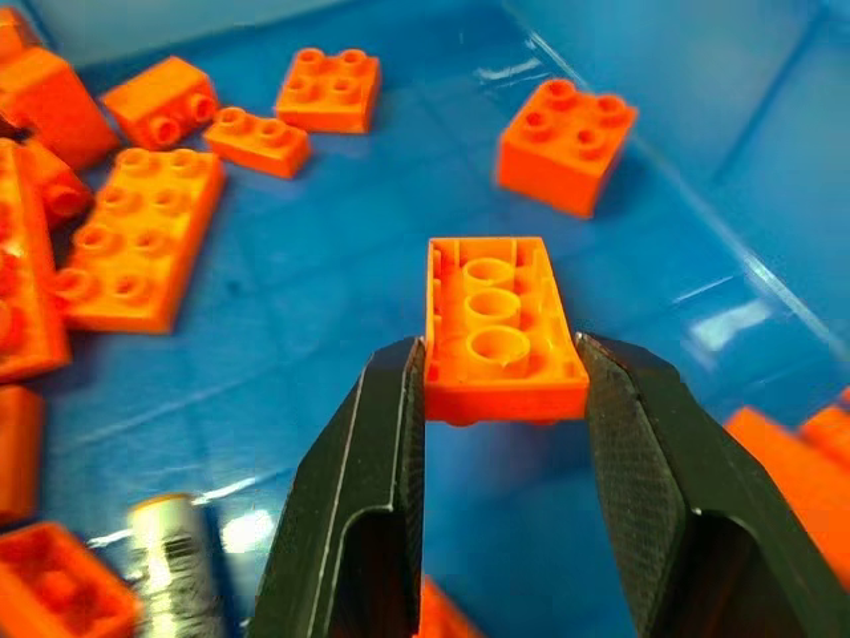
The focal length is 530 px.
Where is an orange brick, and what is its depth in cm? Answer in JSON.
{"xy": [502, 359], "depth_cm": 10.3}
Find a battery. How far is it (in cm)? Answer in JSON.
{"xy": [173, 578], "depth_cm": 10.6}
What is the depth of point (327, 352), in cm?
14.4
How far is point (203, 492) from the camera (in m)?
0.12
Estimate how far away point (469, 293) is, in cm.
11.7
